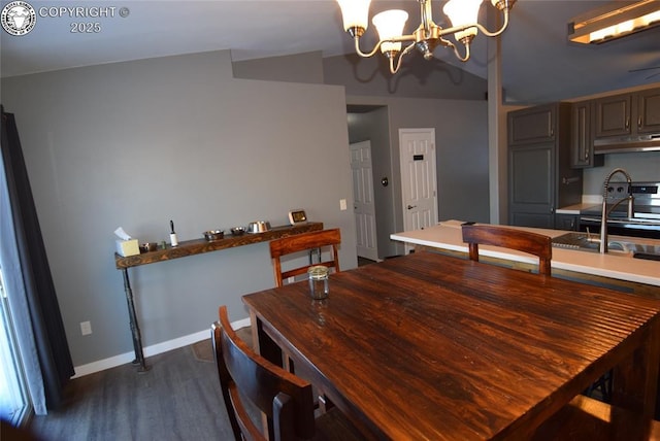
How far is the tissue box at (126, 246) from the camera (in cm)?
269.7
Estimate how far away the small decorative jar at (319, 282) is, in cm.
150.6
